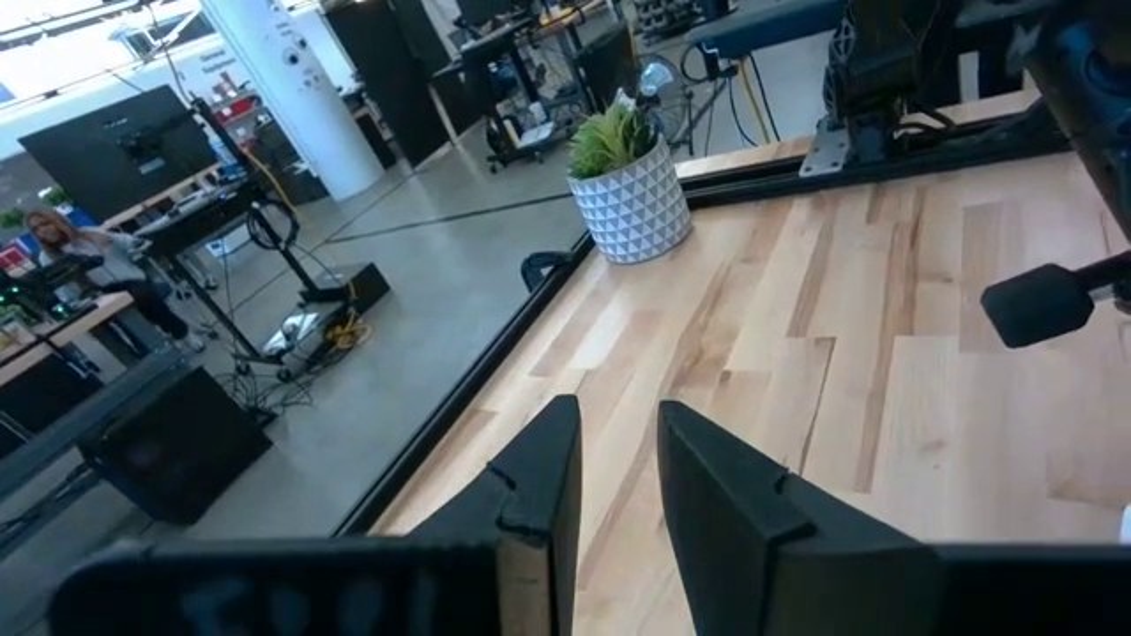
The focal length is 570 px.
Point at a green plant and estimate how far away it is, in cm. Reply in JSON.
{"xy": [614, 140], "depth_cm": 69.2}
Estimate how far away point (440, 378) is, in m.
2.518
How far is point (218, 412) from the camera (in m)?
2.510
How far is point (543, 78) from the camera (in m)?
4.643
